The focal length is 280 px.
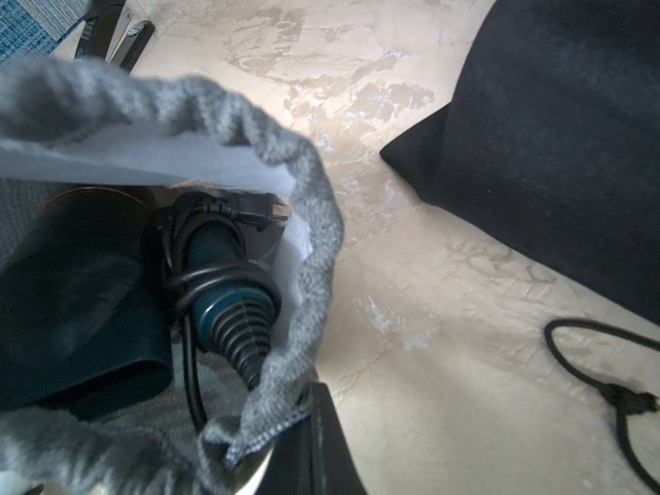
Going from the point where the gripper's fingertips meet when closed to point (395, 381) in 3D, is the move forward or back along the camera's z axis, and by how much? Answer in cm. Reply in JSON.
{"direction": "forward", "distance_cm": 5.6}

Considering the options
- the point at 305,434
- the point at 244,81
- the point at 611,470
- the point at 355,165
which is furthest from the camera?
the point at 244,81

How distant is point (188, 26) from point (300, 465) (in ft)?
1.59

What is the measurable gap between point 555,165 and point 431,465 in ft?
0.45

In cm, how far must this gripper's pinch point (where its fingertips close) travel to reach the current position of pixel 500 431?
9.9

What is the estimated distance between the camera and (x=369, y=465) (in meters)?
0.14

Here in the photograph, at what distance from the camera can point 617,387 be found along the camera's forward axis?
5.15 inches

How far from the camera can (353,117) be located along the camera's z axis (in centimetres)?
23.5

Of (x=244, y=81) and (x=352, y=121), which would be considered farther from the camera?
(x=244, y=81)

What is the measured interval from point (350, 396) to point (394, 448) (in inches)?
1.16

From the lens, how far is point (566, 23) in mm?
126

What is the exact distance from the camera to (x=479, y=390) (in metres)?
0.14

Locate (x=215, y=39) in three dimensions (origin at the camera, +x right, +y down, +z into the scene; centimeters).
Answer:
(-14.3, -24.2, 33.4)

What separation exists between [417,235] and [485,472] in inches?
4.50

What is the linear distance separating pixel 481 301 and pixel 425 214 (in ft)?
0.19

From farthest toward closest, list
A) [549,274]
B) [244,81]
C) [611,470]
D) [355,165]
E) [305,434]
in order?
[244,81] > [355,165] > [549,274] > [611,470] > [305,434]

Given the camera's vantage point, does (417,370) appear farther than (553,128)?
Yes

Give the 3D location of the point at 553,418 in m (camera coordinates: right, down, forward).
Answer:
(0.101, 0.072, 0.135)

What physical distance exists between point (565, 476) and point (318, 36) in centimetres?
35.7

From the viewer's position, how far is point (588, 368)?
0.458 feet

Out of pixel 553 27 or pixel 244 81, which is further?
pixel 244 81

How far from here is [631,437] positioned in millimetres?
128

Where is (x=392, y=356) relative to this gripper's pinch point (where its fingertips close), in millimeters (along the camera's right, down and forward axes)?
(41, 6, 61)

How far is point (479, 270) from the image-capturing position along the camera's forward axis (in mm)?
166

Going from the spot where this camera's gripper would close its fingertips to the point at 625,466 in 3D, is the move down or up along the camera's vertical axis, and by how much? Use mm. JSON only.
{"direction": "down", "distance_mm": 34}

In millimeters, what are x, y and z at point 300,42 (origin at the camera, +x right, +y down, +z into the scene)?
(-33, -204, 292)

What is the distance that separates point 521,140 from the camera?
133 mm
